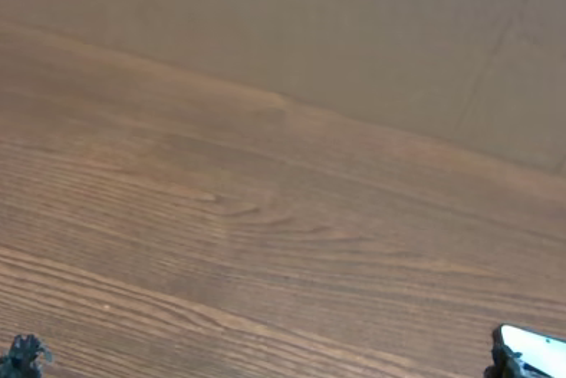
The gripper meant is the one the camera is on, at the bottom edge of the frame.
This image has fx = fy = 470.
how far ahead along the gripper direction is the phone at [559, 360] about 7.0 in
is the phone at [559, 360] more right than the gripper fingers yes
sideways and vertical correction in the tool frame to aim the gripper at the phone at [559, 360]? right: 8.1 in, then down: 6.6 in
